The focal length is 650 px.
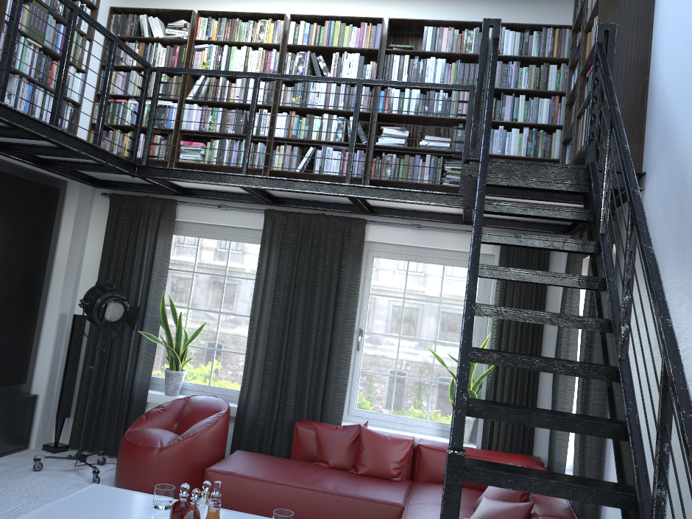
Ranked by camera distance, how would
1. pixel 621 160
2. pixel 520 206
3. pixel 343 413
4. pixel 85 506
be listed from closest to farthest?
pixel 621 160
pixel 520 206
pixel 85 506
pixel 343 413

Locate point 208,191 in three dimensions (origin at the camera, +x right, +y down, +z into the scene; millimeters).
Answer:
(-1277, -638, 6041)

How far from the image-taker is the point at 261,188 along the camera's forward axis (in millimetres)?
5045

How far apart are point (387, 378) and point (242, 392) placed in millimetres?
1278

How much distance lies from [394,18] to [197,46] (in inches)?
72.5

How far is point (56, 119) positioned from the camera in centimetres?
416

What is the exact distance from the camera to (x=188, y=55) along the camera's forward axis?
598 cm

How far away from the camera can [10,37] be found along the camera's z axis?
3.68 m

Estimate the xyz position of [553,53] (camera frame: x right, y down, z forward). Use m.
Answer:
(1.74, -1.73, 5.38)

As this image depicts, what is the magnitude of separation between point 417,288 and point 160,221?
2450mm

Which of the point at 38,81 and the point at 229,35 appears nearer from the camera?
the point at 38,81

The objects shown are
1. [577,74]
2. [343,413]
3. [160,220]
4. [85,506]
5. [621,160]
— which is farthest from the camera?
[160,220]

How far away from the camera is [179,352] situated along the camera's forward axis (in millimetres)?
5962

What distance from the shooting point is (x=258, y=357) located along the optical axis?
18.9ft

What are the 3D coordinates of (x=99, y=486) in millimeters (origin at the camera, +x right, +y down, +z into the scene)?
(-1623, 1496, 4381)

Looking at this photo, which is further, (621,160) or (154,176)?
(154,176)

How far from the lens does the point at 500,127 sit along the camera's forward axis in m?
5.39

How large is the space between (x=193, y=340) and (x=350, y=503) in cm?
234

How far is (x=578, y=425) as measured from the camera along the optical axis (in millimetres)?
2245

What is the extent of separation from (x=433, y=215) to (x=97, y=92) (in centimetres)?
337

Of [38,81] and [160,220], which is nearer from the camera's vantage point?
[38,81]

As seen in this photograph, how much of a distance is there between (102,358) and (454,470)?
206 inches

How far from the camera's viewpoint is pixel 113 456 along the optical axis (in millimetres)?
5987
